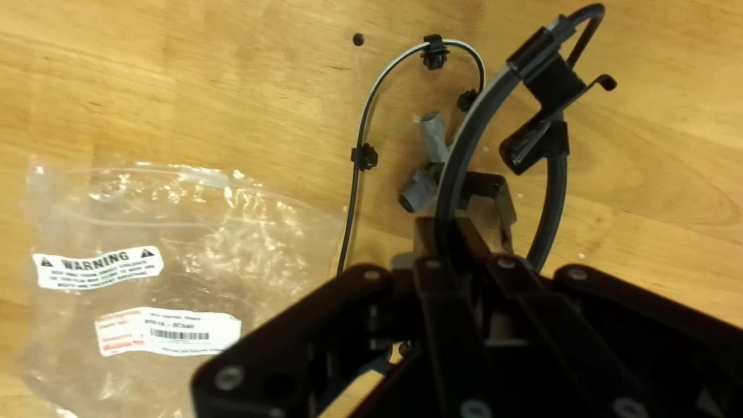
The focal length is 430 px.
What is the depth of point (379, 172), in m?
0.361
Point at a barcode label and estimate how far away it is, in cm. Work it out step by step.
Pixel: (166, 334)
Edges: (150, 333), (208, 337)
Span in the image = √((208 − 150)² + (337 − 333)²) = 58 px
True span ≈ 5.3 cm
Depth = focal length × true span / span in the image = 430 × 5.3 / 58 = 39.3 cm
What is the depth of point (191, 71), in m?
0.342
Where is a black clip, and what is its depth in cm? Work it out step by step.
Pixel: (434, 51)
Edges: (432, 69), (438, 34)
Span in the image = √((438 − 432)² + (69 − 34)²) = 36 px
True span ≈ 2.7 cm
Depth = focal length × true span / span in the image = 430 × 2.7 / 36 = 32.2 cm
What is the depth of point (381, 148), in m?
0.357
